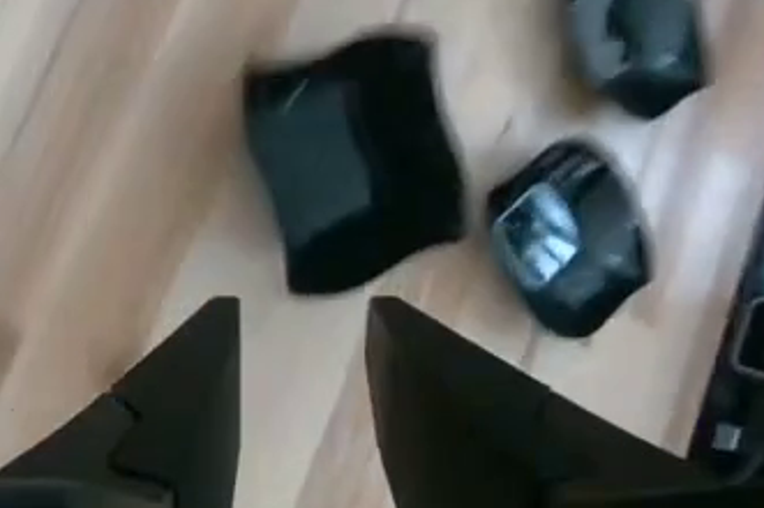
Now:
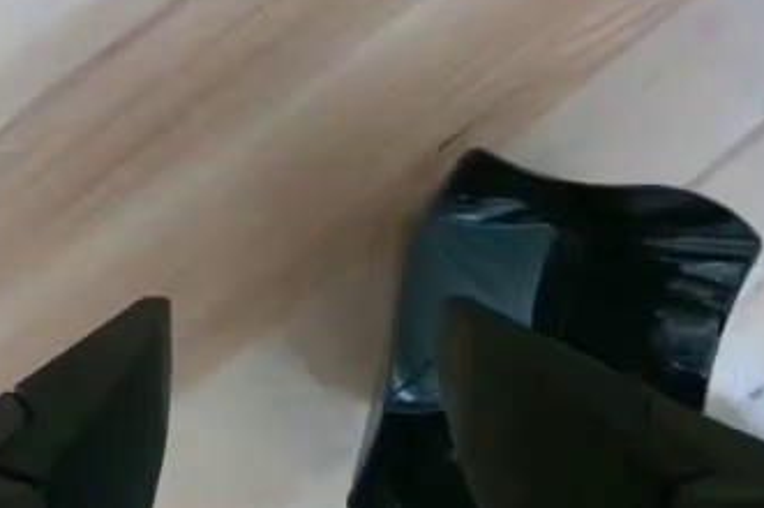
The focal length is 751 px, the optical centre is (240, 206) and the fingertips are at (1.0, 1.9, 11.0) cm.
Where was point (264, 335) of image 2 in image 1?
[199, 235]
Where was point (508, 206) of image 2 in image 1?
[301, 85]
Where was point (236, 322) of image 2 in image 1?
[177, 232]
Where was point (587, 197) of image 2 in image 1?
[336, 61]
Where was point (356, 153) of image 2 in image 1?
[195, 98]
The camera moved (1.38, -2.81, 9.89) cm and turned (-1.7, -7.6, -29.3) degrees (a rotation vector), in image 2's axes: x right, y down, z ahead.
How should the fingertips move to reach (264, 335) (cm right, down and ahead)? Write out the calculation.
Match in image 1: (199, 235)
Lens distortion: small
Corrected for the turn = (199, 235) rotated by (1.7, 7.6, 29.3) degrees = (291, 215)
Disparity in y = 215 - 335 = -120 px
Pixels from centre = 215 - 206 = 9 px
Depth = (focal length * move down - pixels from centre * move ahead) / disparity = (751 * (-2.81) - 9 * 9.89) / (-120) = (-2110.31 - 89.01) / (-120) = -2199.32 / (-120) = 18.3 cm
Right of the camera = (x - centre x) * depth / focal length = (264 - 240) * 18.3 / 751 = 0.6 cm
Down from the camera = (y - centre y) * depth / focal length = (335 - 206) * 18.3 / 751 = 3.1 cm
From the fingertips = (right, down, depth) - fingertips = (0.6, 3.1, 18.3) - (1.0, 1.9, 11.0) = (-0.4, 1.2, 7.3) cm
Between the fingers? no
